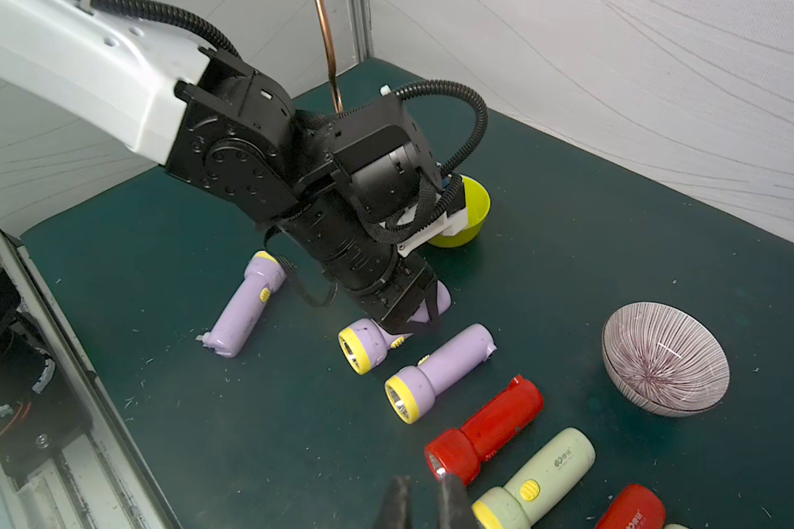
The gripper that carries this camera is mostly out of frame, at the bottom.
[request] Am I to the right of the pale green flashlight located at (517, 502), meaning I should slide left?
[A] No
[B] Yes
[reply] [A] No
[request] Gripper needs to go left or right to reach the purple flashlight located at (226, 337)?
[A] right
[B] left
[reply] [B] left
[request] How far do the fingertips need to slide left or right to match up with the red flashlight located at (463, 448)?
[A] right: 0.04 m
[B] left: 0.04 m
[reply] [A] right: 0.04 m
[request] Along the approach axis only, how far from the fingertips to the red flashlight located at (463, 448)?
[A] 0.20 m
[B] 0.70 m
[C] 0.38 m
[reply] [A] 0.20 m
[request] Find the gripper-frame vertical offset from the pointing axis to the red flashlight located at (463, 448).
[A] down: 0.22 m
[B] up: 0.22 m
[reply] [A] down: 0.22 m
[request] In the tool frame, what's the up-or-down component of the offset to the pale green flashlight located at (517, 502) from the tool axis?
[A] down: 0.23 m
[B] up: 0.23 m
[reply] [A] down: 0.23 m
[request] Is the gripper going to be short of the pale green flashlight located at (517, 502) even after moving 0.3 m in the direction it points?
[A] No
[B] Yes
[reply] [A] No
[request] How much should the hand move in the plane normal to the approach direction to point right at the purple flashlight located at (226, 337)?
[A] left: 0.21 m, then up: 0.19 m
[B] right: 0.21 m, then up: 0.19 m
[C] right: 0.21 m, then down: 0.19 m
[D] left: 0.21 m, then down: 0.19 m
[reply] [D] left: 0.21 m, then down: 0.19 m
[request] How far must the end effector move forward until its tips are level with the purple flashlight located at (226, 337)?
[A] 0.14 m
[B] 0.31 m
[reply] [B] 0.31 m
